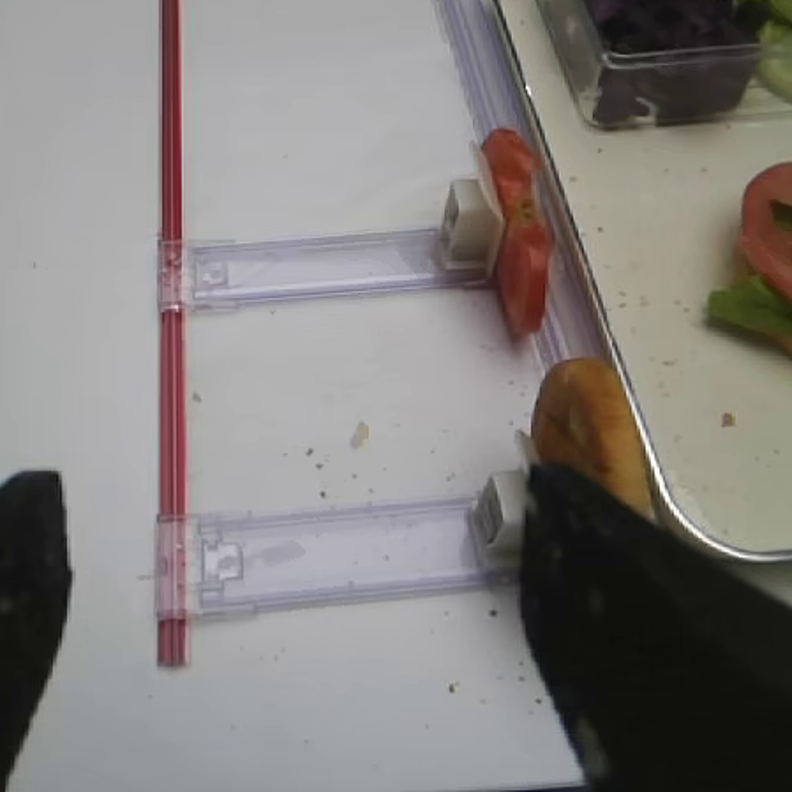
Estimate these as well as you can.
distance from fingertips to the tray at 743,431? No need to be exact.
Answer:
0.30 meters
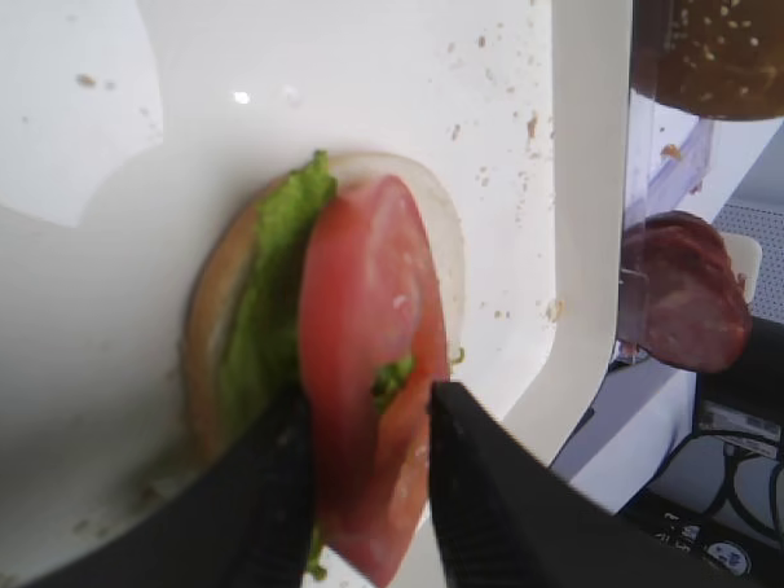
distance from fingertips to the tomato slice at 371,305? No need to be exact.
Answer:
0.03 meters
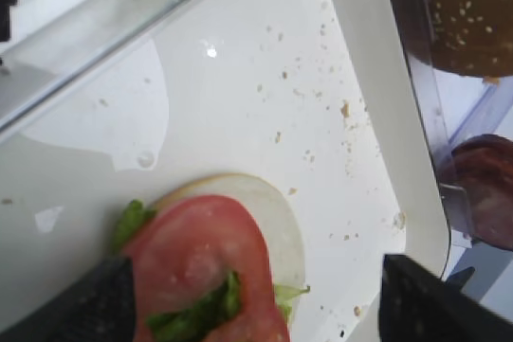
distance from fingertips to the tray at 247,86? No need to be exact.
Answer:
0.09 meters
